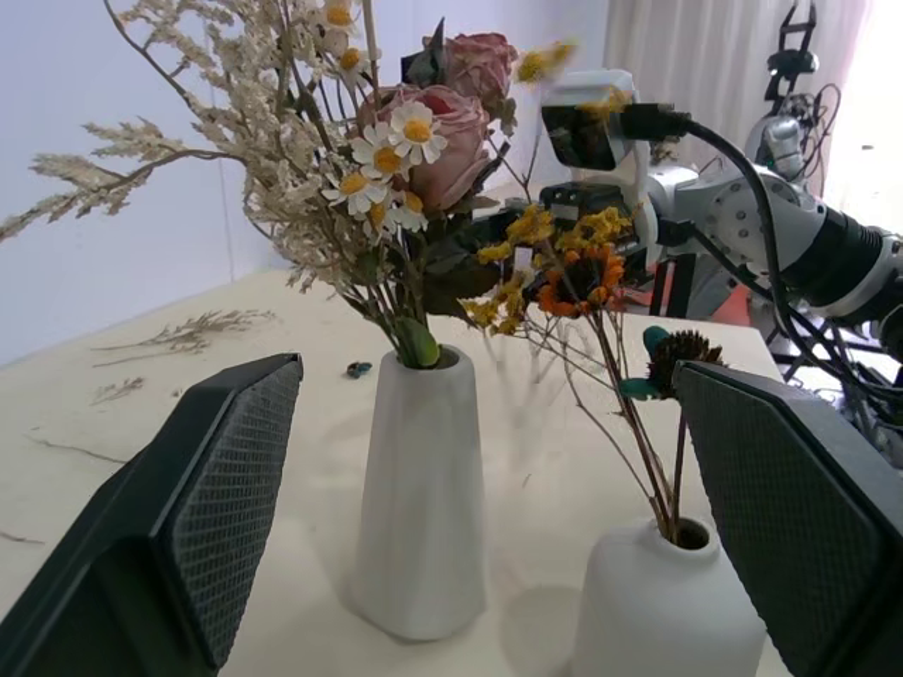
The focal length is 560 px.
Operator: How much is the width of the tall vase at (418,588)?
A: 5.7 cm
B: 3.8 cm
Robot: A
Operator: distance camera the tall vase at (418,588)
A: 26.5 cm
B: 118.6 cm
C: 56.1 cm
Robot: A
